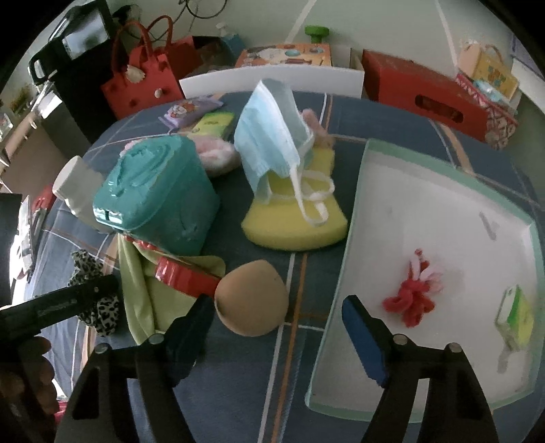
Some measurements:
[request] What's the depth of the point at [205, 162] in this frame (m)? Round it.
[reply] 0.18
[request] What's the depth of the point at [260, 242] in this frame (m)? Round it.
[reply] 0.16
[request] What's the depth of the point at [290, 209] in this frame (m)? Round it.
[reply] 0.14
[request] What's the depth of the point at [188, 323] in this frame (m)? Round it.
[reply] 0.08
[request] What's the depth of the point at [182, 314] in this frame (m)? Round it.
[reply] 0.15
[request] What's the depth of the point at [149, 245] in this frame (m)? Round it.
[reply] 0.13
